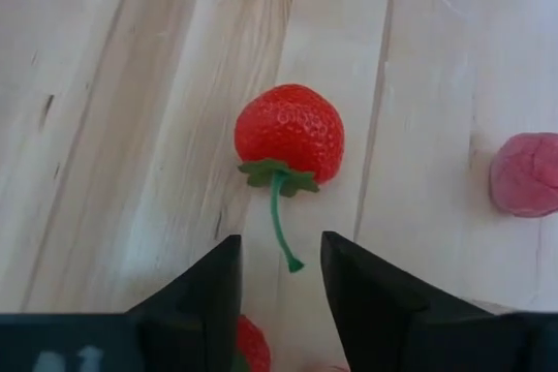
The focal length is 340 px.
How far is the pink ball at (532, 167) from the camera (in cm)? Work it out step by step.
Physical span ≈ 3.2 cm
Edges: (532, 133), (532, 217)
Apparent span = 217 - 133 = 84 px
Depth = focal length · physical span / apparent span = 340 · 3.2 / 84 = 13.0 cm
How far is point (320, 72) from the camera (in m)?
0.149
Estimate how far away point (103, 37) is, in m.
0.150
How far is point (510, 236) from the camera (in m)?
0.134
